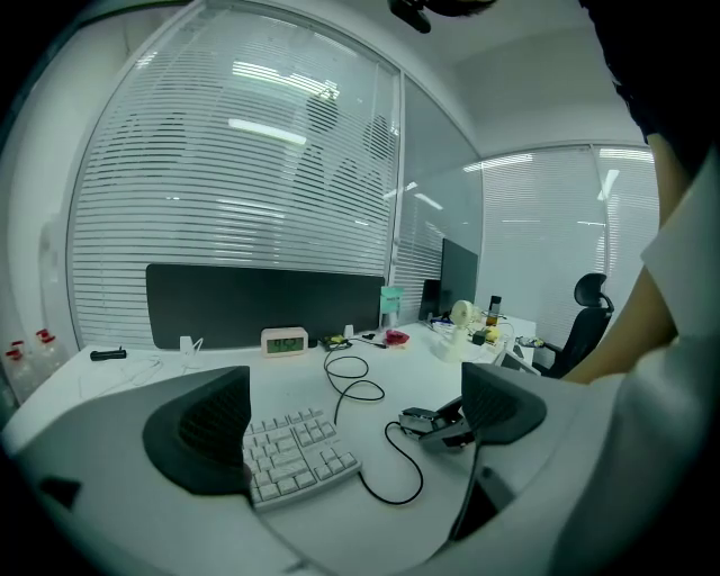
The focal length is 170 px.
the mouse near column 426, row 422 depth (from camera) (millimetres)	244
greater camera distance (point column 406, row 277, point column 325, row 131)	point column 406, row 277
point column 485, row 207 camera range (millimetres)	1475
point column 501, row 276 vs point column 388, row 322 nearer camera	point column 388, row 322
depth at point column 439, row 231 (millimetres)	1037
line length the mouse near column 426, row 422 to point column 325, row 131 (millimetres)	952
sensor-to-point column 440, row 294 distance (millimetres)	812
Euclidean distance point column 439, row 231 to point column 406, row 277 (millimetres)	445
